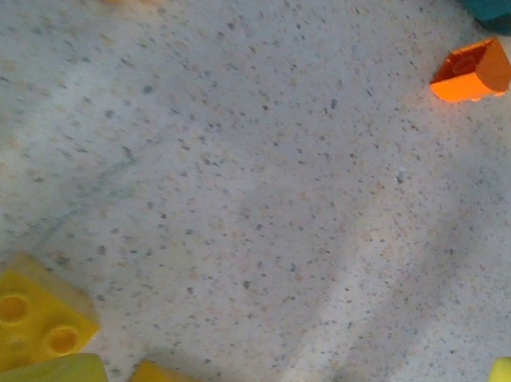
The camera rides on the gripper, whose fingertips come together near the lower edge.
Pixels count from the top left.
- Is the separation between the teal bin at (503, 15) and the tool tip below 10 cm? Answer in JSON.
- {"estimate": false}
